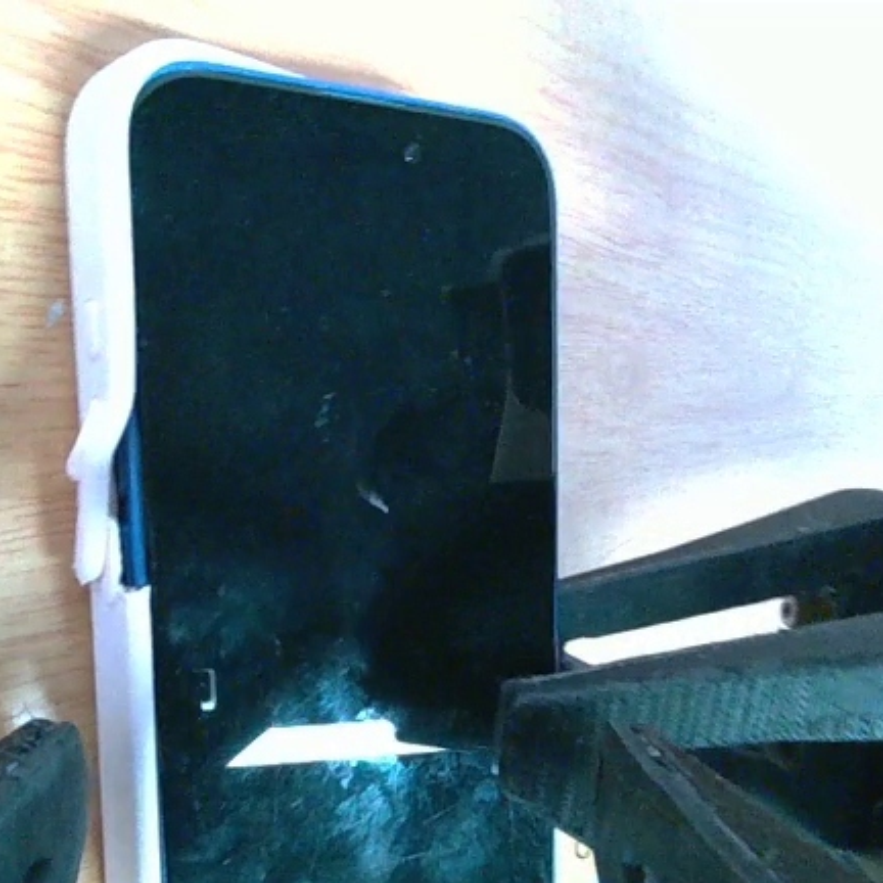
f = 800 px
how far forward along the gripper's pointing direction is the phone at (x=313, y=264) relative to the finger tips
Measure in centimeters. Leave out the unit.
4.0
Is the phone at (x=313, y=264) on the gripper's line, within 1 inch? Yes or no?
No.
